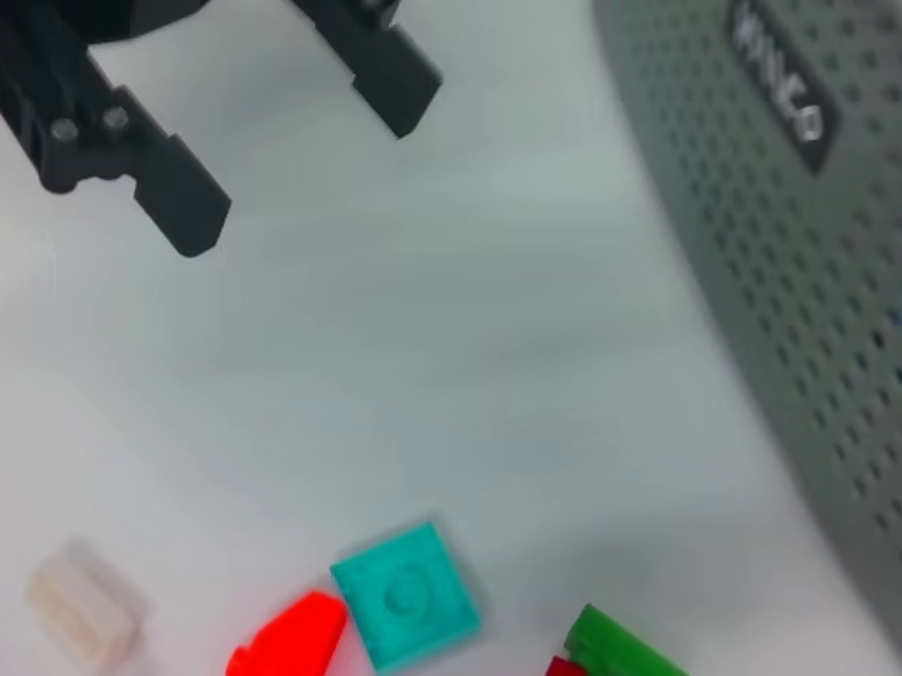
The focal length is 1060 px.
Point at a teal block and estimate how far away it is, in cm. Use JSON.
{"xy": [405, 594], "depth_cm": 28.6}
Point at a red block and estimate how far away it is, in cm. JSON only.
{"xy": [277, 673], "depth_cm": 27.0}
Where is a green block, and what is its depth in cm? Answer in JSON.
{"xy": [599, 643], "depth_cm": 27.7}
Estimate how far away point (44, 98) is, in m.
0.20
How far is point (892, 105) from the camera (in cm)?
21.8
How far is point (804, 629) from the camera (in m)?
0.29
